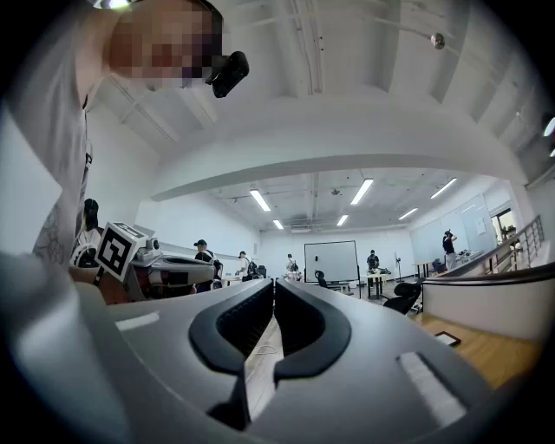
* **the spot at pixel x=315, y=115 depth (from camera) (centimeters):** 136.4
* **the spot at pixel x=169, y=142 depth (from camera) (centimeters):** 199.2
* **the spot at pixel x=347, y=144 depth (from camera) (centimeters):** 112.0
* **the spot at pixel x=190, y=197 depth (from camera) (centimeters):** 298.6
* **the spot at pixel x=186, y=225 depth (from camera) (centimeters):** 282.5
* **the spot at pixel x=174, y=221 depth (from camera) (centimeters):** 249.0
